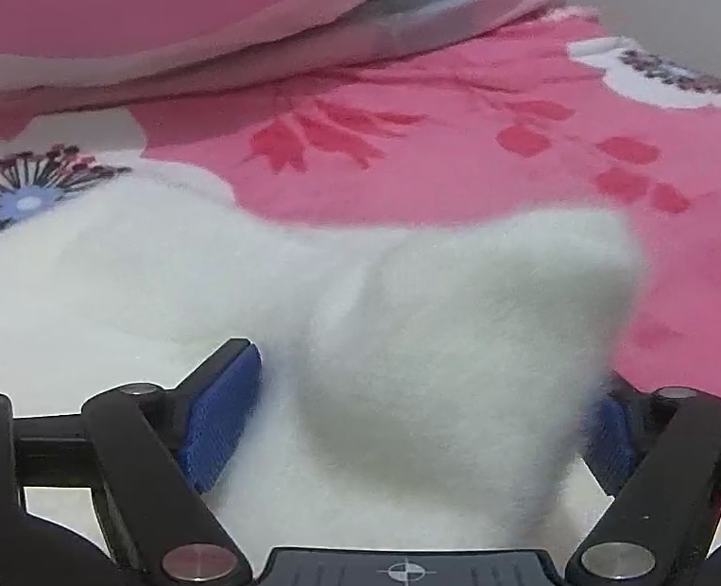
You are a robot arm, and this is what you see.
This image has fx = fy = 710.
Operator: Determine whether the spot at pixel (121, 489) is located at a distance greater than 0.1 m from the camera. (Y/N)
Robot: N
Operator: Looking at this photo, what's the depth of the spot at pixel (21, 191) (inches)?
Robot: approximately 15.9 in
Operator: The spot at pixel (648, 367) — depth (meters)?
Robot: approximately 0.295 m
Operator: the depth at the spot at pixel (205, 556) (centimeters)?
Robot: approximately 6.9 cm
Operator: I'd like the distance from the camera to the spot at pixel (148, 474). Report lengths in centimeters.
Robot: approximately 8.4 cm
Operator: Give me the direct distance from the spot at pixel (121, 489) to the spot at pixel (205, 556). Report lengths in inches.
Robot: approximately 0.7 in
